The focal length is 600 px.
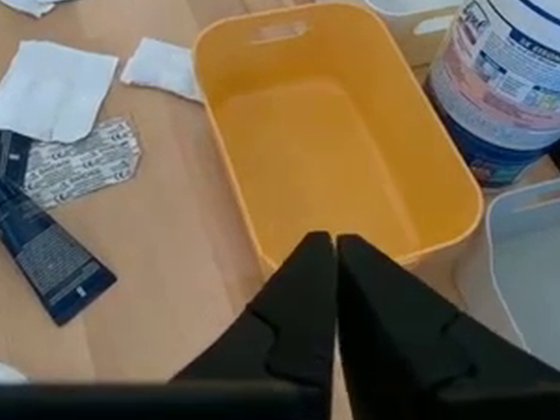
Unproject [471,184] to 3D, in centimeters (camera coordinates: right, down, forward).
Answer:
(11.9, -1.6, 37.6)

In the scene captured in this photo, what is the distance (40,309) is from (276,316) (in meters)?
0.357

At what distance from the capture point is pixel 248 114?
1.556 feet

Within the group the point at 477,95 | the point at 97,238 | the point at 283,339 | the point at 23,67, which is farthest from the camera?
the point at 23,67

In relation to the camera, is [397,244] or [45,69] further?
[45,69]

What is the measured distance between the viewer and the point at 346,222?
0.443m

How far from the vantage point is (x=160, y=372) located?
1.262ft

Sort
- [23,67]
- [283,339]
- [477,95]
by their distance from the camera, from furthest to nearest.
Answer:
[23,67] → [477,95] → [283,339]

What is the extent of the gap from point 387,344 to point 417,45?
443 mm

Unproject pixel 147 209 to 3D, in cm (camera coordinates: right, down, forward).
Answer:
(-9.4, -0.1, 43.3)

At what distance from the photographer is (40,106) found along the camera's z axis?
1.497ft

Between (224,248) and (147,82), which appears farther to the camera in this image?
(147,82)

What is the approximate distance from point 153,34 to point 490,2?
0.286 m

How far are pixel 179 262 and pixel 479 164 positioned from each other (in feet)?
0.731

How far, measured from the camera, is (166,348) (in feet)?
1.284

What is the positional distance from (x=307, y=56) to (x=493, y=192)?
17.9 centimetres

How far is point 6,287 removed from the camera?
396mm

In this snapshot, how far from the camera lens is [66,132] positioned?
1.472 feet

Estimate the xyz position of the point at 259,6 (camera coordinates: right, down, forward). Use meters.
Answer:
(-0.019, -0.185, 0.536)

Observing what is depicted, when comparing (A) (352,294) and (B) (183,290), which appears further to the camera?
(B) (183,290)

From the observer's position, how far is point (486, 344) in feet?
0.224

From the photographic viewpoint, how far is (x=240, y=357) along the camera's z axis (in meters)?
0.065

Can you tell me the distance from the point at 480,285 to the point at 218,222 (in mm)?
182
